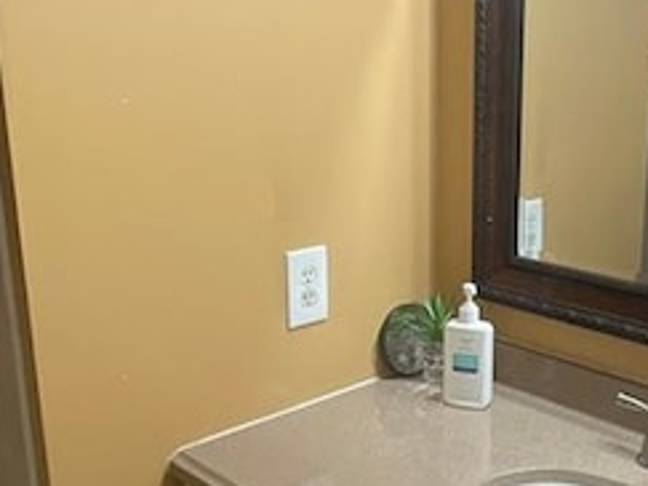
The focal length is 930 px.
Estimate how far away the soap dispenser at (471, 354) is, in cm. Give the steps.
Endpoints: (468, 282), (467, 410)
Actual size ≈ 20.4 cm
Size in pixels = √((468 - 467)² + (410 - 282)²) = 128 px
Distance = focal length × actual size / size in pixels = 930 × 20.4 / 128 = 148.2 cm
